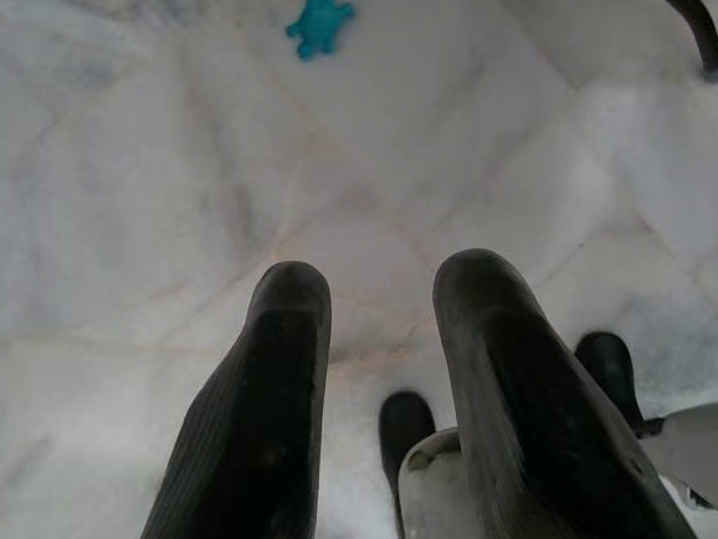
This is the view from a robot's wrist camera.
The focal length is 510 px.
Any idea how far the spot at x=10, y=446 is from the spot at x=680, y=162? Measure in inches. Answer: about 37.2in
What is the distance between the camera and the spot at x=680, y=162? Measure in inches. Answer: about 26.2in
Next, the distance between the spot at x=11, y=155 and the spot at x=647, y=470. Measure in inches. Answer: about 31.1in
